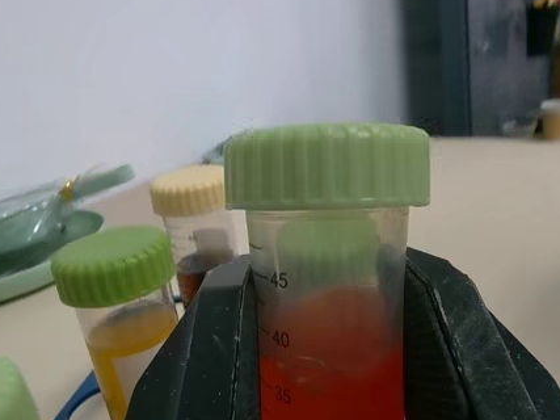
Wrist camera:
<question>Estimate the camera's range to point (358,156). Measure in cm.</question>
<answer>Roughly 7.3 centimeters</answer>
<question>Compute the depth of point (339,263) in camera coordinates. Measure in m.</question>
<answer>Roughly 0.077 meters</answer>
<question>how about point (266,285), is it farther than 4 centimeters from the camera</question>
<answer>Yes</answer>
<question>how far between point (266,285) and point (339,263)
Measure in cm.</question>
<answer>Roughly 1.3 centimeters</answer>
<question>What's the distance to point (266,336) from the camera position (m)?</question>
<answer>Roughly 0.084 meters</answer>
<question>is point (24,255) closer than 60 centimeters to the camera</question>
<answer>Yes</answer>
